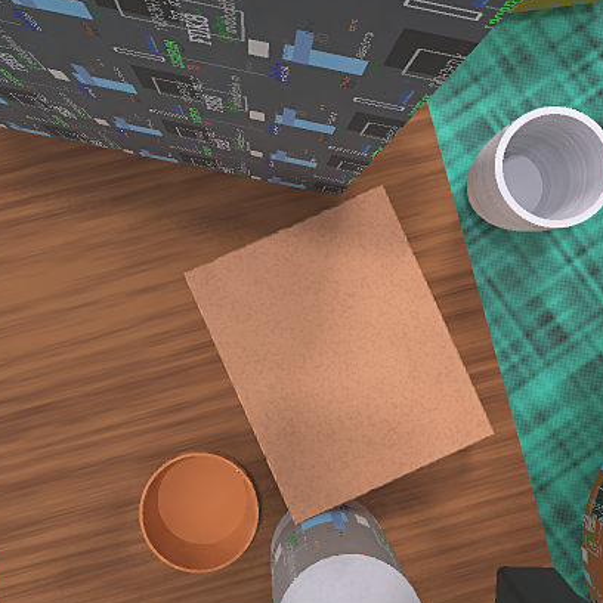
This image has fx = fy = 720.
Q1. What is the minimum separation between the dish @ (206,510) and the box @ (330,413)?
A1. 0.011 metres.

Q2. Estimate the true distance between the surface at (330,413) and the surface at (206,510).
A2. 0.079 metres.

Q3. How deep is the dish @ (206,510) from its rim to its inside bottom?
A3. 0.020 metres.

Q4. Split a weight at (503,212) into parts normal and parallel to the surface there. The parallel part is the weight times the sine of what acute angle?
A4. 89 degrees.

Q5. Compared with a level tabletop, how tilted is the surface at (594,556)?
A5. 82 degrees.

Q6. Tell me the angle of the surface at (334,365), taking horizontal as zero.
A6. 0 degrees.

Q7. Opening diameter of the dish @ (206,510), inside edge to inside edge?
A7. 0.049 metres.

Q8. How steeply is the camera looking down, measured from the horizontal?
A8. 86 degrees.

